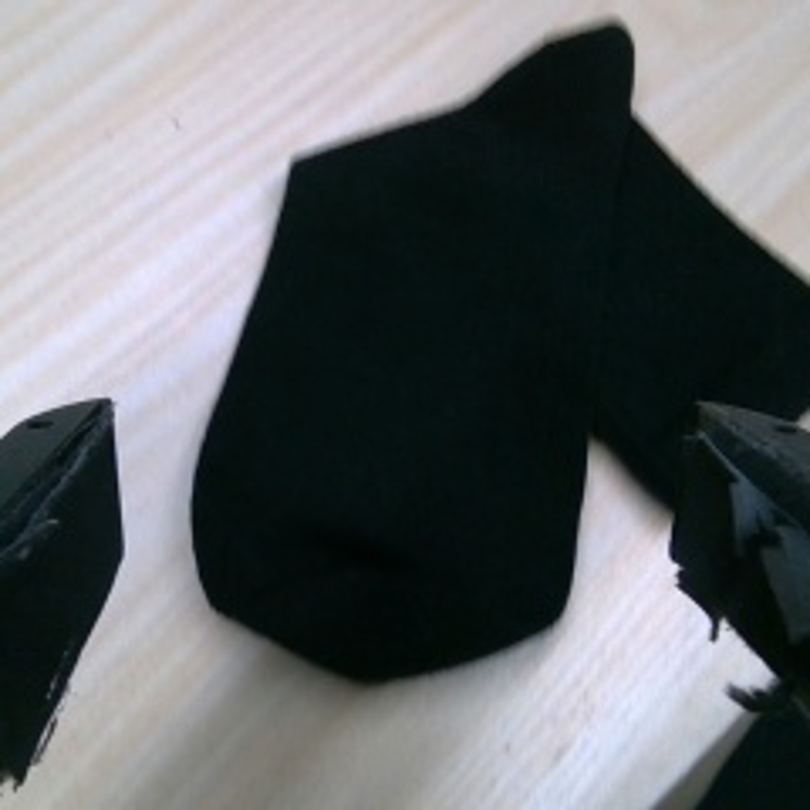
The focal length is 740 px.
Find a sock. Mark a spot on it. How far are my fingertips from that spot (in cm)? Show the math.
Where the fingertips would meet: pixel (396, 454), depth ~ 11.4 cm
Sock: pixel (501, 234), depth ~ 18.9 cm
Ahead = object depth - fingertip depth = 18.9 - 11.4 = 7.5 cm
Right of the fingertips ~ 3.3 cm
Down from the fingertips ~ -5.2 cm
Total distance = sqrt(ahead**2 + right**2 + down**2) = sqrt(7.5**2 + 3.3**2 + (-5.2)**2) = 9.7 cm
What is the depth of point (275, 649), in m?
0.15
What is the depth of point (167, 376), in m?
0.17
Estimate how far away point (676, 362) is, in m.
0.18
